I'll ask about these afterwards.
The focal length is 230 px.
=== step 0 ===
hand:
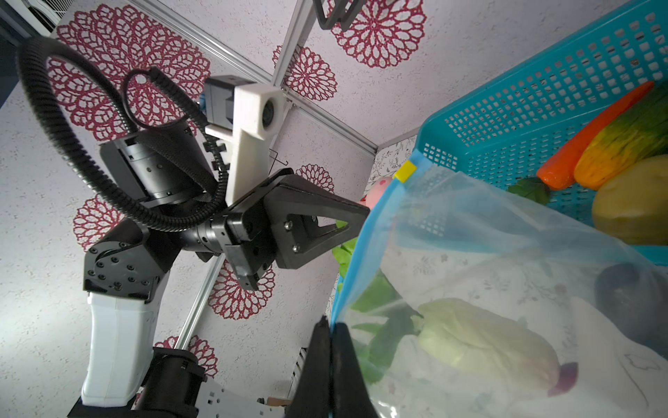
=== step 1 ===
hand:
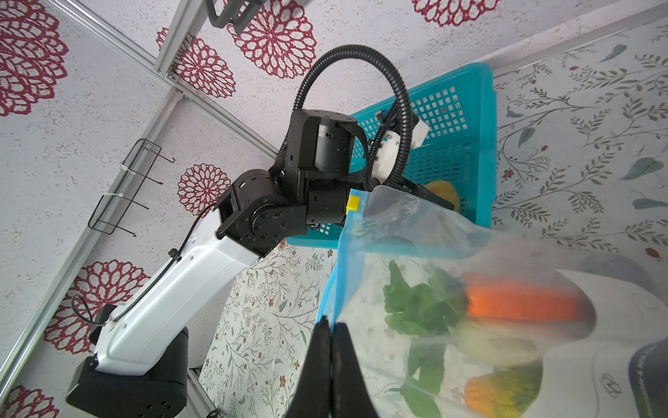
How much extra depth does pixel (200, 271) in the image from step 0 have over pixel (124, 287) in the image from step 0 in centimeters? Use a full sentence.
Seen from the camera, pixel (200, 271) in the image from step 0 lies further off than pixel (124, 287) in the image from step 0 by about 47.2 cm.
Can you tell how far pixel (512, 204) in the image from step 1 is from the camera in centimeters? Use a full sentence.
The estimated depth of pixel (512, 204) in the image from step 1 from the camera is 32.0 cm.
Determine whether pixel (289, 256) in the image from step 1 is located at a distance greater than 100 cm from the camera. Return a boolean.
false
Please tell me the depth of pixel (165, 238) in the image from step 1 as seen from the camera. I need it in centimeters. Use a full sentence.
The camera is separated from pixel (165, 238) in the image from step 1 by 69.2 cm.
